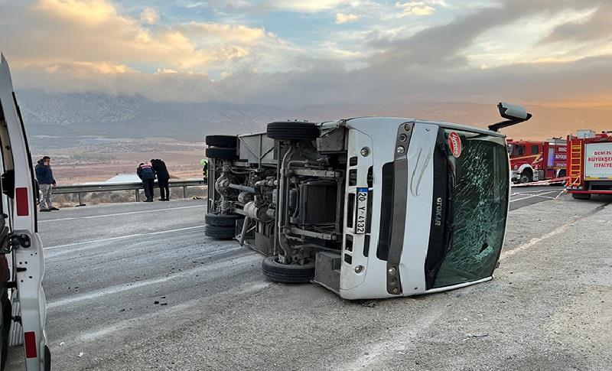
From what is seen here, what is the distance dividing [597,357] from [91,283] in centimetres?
531

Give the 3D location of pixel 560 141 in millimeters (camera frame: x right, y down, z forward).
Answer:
(14773, -2577, 26312)

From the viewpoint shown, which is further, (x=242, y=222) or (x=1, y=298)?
(x=242, y=222)

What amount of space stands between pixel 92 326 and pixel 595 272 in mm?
6082

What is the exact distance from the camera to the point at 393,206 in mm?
4512

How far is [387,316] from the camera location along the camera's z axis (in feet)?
14.4

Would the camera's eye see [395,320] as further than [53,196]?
No

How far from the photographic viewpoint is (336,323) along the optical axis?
421 cm

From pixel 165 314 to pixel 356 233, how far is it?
80.9 inches

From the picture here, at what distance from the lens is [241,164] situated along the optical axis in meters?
7.67

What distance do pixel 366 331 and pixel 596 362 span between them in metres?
1.77

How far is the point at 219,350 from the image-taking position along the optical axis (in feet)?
12.0

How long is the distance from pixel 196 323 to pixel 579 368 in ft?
10.4

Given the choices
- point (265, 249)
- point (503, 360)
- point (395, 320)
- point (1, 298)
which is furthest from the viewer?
point (265, 249)

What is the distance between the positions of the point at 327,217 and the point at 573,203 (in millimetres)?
13146

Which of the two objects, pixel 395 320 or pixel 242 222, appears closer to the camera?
pixel 395 320

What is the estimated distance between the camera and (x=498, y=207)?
5.35 m

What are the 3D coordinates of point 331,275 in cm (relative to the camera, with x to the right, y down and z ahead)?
(28, 99, 495)

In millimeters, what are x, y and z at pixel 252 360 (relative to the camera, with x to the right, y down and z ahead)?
(-409, 1347, 3484)

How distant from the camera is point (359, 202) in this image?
446 centimetres

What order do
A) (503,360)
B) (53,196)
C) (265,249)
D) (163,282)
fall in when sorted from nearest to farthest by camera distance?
(503,360) → (163,282) → (265,249) → (53,196)

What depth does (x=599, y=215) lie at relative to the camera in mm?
12078

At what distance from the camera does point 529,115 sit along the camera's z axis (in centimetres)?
548
